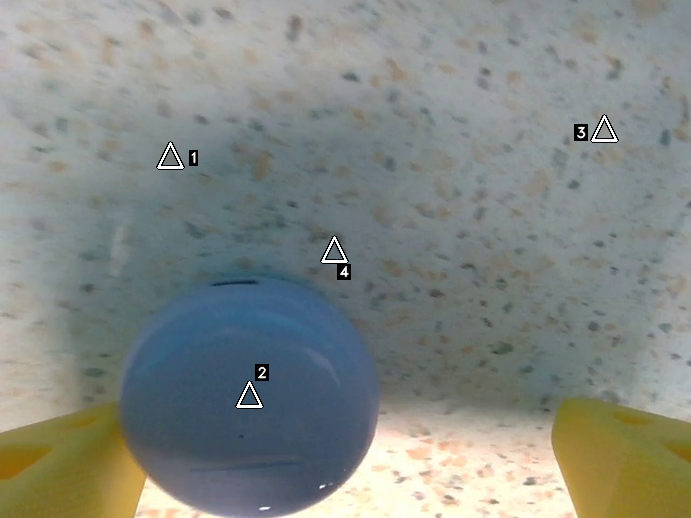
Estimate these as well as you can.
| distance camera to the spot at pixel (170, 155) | 8cm |
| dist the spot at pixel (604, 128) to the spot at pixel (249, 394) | 8cm |
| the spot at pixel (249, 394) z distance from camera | 7cm |
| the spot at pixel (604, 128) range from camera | 8cm |
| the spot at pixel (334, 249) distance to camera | 9cm |
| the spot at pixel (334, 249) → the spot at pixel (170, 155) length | 4cm |
